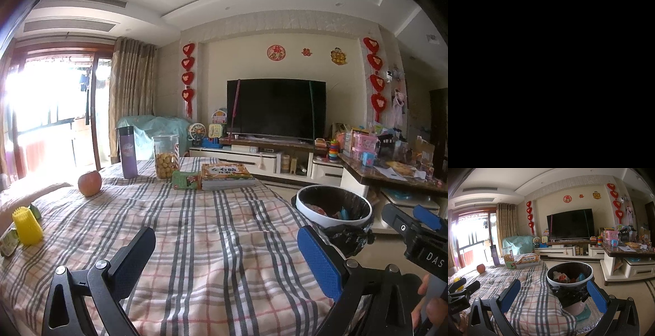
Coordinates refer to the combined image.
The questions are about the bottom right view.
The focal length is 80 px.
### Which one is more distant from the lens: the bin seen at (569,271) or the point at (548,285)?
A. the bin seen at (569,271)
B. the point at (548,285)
A. the bin seen at (569,271)

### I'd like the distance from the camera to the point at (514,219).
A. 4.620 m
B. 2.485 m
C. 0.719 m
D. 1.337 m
B. 2.485 m

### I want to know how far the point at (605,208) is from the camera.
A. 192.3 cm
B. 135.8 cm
B. 135.8 cm

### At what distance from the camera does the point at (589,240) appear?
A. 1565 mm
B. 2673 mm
A. 1565 mm

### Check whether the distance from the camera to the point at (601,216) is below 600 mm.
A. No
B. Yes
A. No

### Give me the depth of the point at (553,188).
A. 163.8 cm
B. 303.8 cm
A. 163.8 cm

